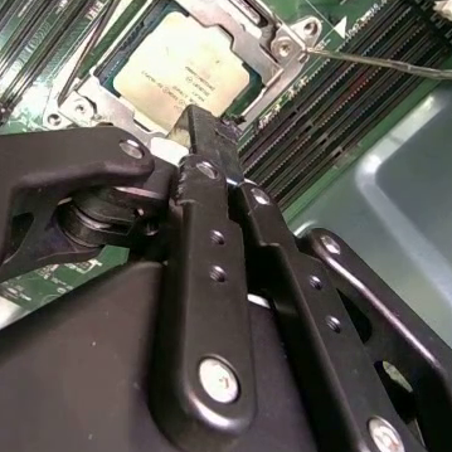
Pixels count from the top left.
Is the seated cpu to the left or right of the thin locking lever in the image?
left
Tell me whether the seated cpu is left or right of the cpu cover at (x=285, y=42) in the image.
left
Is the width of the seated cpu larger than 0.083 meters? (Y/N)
N
